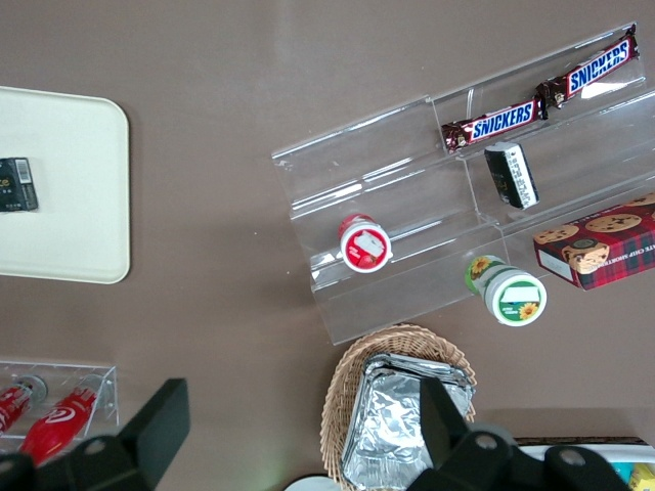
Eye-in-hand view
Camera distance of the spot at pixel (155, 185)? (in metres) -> ~0.560 m
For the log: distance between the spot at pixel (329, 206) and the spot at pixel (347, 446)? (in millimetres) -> ~334 mm
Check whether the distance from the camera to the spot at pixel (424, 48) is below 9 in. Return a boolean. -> False
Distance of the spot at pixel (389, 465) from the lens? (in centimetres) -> ~56.8 cm
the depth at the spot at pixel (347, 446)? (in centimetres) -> ~56.4 cm
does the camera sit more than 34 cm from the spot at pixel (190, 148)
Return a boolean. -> True
